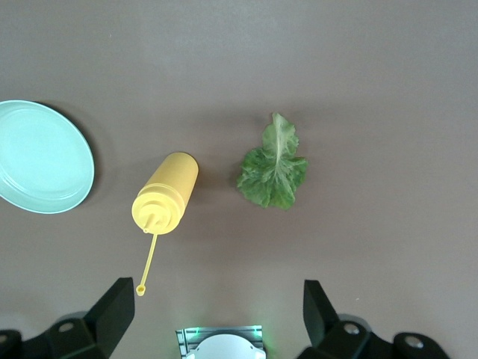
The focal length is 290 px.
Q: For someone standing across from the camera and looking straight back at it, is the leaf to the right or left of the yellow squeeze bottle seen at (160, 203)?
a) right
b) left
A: b
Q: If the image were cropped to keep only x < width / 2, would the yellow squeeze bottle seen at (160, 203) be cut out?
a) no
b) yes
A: a
